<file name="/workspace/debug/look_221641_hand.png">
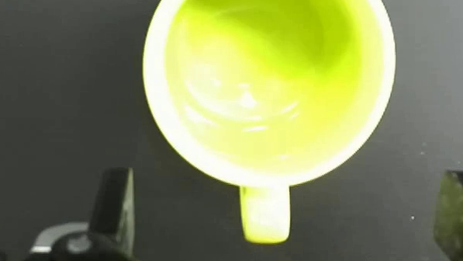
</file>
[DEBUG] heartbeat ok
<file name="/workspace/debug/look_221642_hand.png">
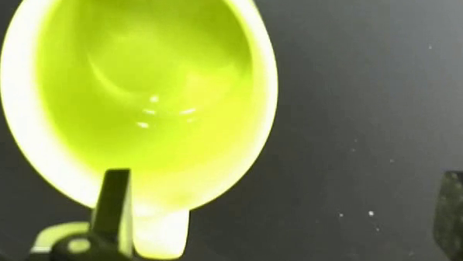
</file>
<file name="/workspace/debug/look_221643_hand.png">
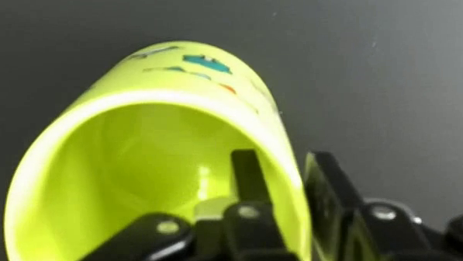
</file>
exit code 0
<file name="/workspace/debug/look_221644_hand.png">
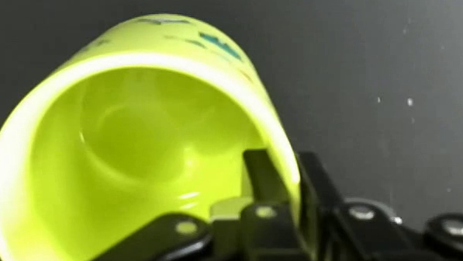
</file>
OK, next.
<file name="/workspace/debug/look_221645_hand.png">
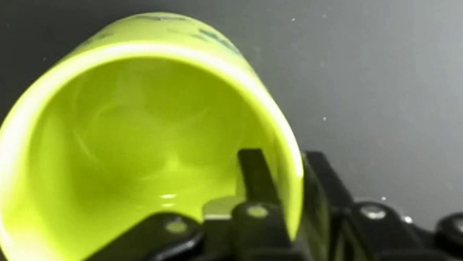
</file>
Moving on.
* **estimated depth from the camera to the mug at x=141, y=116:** 0.230 m
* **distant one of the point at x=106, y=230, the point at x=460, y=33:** the point at x=460, y=33
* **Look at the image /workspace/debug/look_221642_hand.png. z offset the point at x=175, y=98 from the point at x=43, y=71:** 0.069 m
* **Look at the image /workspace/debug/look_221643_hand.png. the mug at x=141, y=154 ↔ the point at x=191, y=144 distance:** 0.022 m
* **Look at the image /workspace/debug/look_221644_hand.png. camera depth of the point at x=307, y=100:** 0.288 m
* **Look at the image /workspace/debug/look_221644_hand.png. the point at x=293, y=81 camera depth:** 0.284 m
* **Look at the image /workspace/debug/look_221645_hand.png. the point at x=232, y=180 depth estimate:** 0.229 m
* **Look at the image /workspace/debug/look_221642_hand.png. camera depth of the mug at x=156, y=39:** 0.260 m
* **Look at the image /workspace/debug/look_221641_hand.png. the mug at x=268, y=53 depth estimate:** 0.288 m
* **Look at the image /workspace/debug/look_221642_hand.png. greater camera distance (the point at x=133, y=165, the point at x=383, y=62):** the point at x=383, y=62
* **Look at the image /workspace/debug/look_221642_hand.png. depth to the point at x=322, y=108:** 0.276 m
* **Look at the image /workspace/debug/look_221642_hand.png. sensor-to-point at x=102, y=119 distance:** 0.243 m
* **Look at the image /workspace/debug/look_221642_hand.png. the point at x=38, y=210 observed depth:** 0.293 m
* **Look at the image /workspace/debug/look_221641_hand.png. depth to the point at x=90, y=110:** 0.293 m
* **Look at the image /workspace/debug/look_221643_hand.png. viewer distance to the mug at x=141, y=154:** 0.243 m
